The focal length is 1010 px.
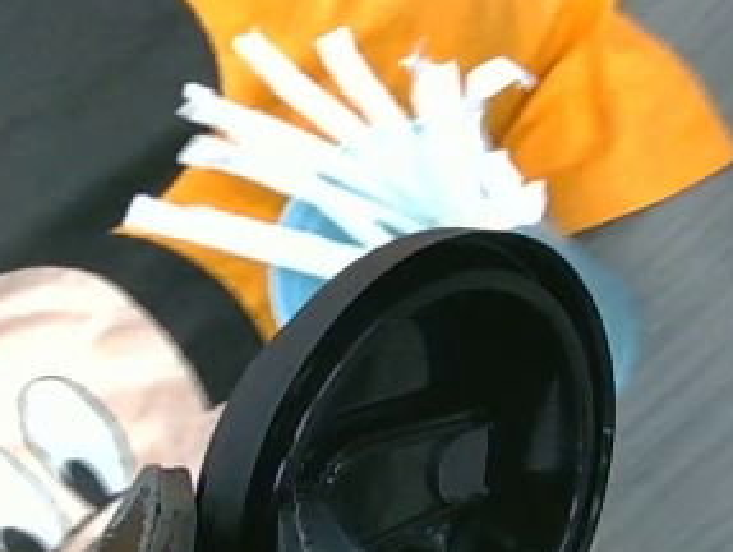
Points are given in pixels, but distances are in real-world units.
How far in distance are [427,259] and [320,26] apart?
31.9cm

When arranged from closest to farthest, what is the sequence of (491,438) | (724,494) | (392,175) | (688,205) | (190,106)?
(491,438) < (190,106) < (392,175) < (724,494) < (688,205)

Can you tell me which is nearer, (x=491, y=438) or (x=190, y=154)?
(x=491, y=438)

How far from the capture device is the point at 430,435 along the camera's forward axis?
16.4 cm

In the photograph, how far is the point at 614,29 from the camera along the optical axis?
0.55 meters

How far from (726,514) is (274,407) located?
38.1 cm

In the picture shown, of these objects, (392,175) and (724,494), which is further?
(724,494)

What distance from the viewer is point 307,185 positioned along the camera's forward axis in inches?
16.38

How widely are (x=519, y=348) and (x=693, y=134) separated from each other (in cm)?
37.8

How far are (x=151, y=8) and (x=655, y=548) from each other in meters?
0.32

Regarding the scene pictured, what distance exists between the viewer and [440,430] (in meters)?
0.17

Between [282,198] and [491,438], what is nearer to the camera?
[491,438]

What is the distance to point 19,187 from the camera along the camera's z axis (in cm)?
41.5

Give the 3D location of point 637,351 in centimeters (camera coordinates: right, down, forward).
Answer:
(12.9, 3.7, 49.6)

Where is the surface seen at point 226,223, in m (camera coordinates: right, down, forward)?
(-0.057, -0.021, 0.404)

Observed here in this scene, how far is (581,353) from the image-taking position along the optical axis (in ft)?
0.56

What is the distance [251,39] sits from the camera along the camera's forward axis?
1.299ft

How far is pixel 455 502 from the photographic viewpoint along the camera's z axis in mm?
172

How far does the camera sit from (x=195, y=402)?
18.90 inches

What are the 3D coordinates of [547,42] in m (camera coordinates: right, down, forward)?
(0.091, -0.119, 0.540)

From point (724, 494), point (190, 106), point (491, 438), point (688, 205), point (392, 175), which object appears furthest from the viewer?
point (688, 205)

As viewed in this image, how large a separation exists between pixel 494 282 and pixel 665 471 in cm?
35.1

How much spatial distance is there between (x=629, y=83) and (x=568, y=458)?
382 mm
